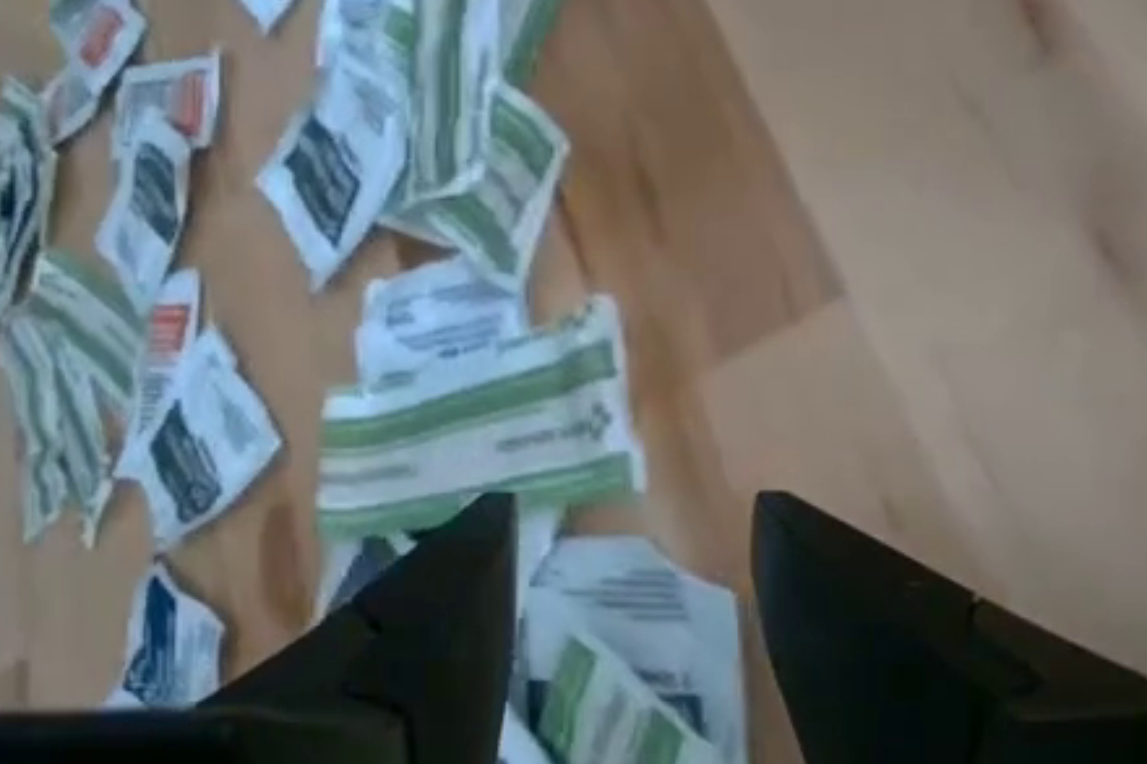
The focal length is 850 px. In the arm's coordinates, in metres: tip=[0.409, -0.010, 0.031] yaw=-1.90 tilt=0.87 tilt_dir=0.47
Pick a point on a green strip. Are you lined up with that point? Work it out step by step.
Green strip: at (587, 366)
Where the gripper would land if lowered vertically: (767, 529)
Error right in the picture ≈ -0.031 m
Error up in the picture ≈ 0.031 m
Picture right, in the arm's axes = (cos(yaw), sin(yaw)) = (cos(-1.90), sin(-1.90)) = (-0.323, -0.946)
Picture up, in the arm's axes = (-sin(yaw), cos(yaw)) = (0.946, -0.323)
Move = error right × picture right + error up × picture up = -0.031 × (-0.323, -0.946) + 0.031 × (0.946, -0.323) = (0.039, 0.019) m
Target = tip + move = (0.409, -0.010) + (0.039, 0.019) = (0.448, 0.009) m
Distance to move = √(0.039² + 0.019²) = 0.043 m
Lined up (within 0.02 m)? 0.043 ≥ 0.02, so no
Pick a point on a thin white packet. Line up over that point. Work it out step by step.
Thin white packet: at (175, 629)
Where the gripper would land if lowered vertically: (767, 529)
Error right in the picture ≈ -0.173 m
Error up in the picture ≈ -0.024 m
Picture right, in the arm's axes = (cos(yaw), sin(yaw)) = (cos(-1.90), sin(-1.90)) = (-0.323, -0.946)
Picture up, in the arm's axes = (-sin(yaw), cos(yaw)) = (0.946, -0.323)
Move = error right × picture right + error up × picture up = -0.173 × (-0.323, -0.946) + (-0.024) × (0.946, -0.323) = (0.033, 0.171) m
Target = tip + move = (0.409, -0.010) + (0.033, 0.171) = (0.442, 0.161) m
Distance to move = √(0.033² + 0.171²) = 0.174 m
Lined up before moving (within 0.02 m)? 0.174 ≥ 0.02, so no
